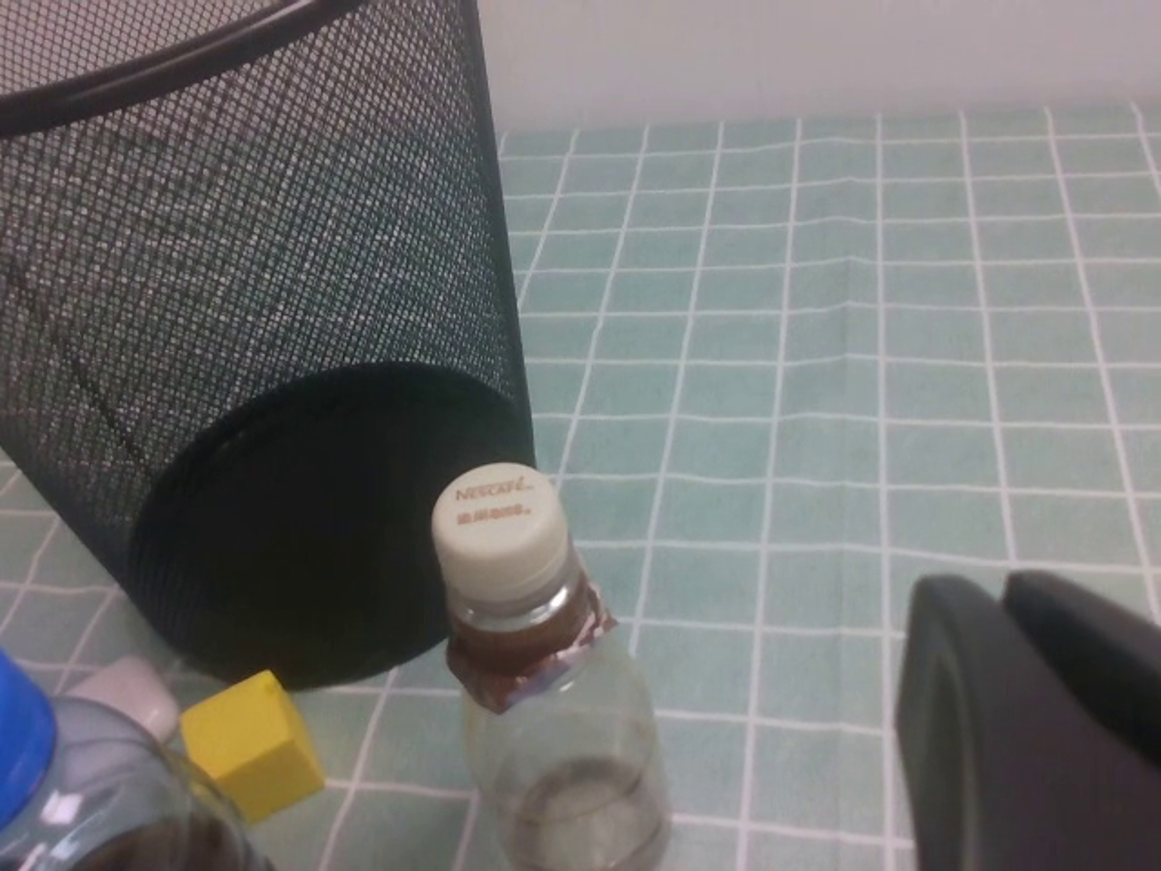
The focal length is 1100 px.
i need the depth for the yellow cube
Tell me briefly.
The scene depth at the yellow cube is 419 millimeters.

i need the depth for the white cap seen at (497, 518)
Answer in a sentence.
The scene depth at the white cap seen at (497, 518) is 308 millimeters.

From this photo, how wide is the white cap seen at (497, 518)? Answer in a sentence.
Measured across, the white cap seen at (497, 518) comes to 37 millimeters.

Based on this photo, what's the distance between the yellow cube seen at (247, 739) and the white cap seen at (497, 518)? Reply in plain English.
Straight-line distance, the yellow cube seen at (247, 739) to the white cap seen at (497, 518): 176 millimeters.

